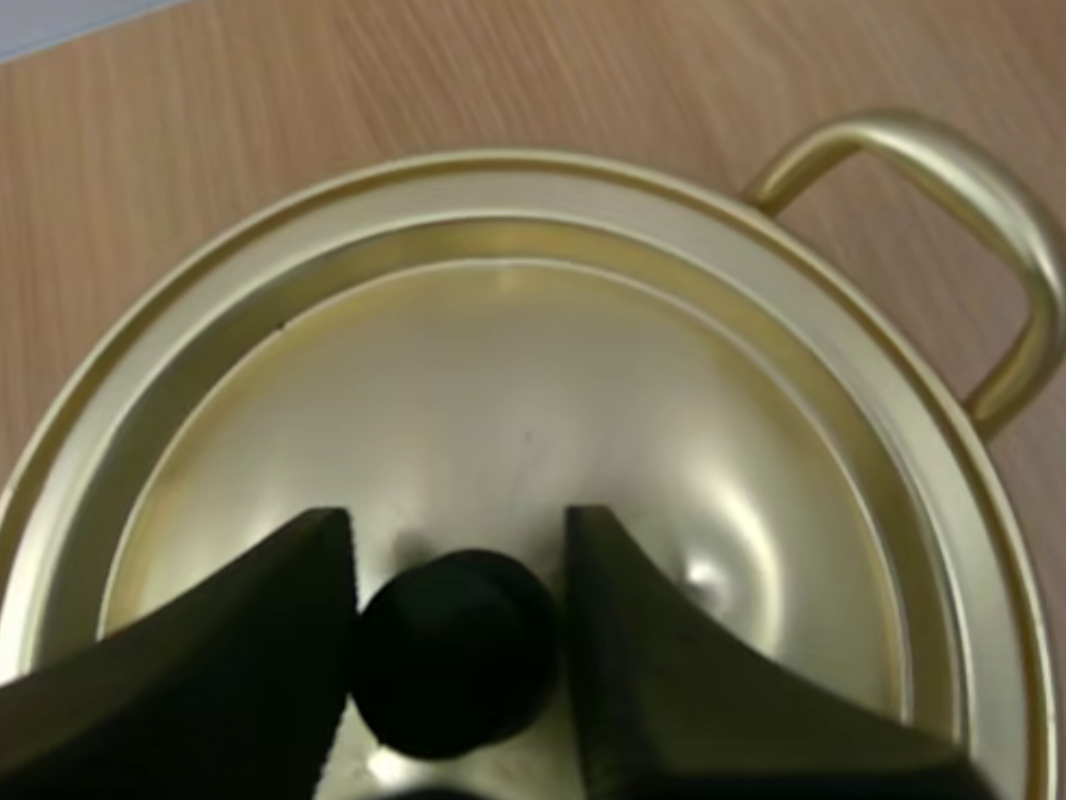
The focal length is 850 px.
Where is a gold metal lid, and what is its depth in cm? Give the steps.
Pixel: (456, 347)
Opposite edges: (89, 358), (997, 481)
Span in pixels = √((997 − 89)² + (481 − 358)²) = 916 px
Physical span ≈ 15.2 cm
Distance from the camera = focal length × physical span / span in pixels = 850 × 15.2 / 916 = 14.1 cm
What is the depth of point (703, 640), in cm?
7.9
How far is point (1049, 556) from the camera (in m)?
0.188
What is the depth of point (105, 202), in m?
0.240
